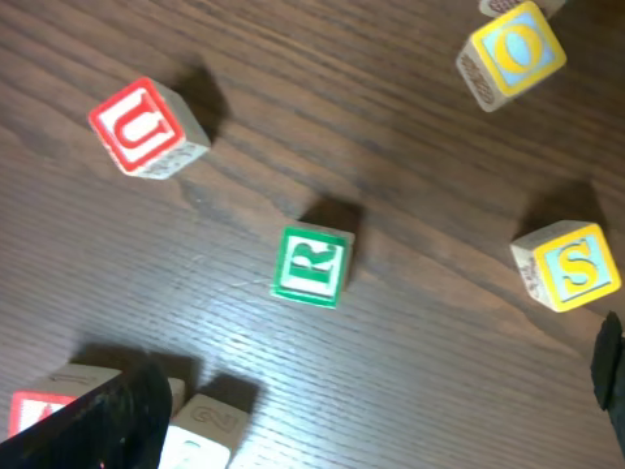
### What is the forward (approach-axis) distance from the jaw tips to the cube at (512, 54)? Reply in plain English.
Looking down the gripper's axis, the fingertips are behind the cube at (512, 54) by 11.1 centimetres.

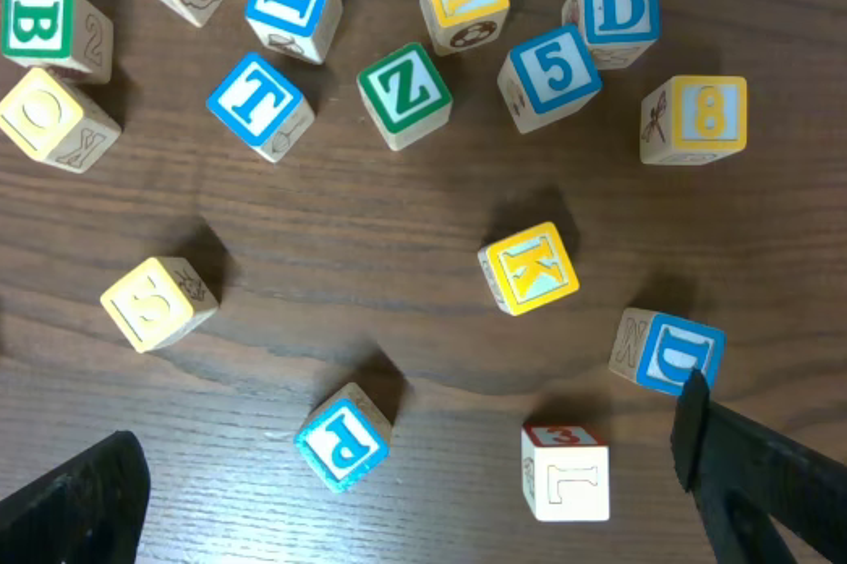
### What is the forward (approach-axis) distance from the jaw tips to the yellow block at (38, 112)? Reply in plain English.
Looking down the gripper's axis, the fingertips are behind the yellow block at (38, 112) by 15.2 centimetres.

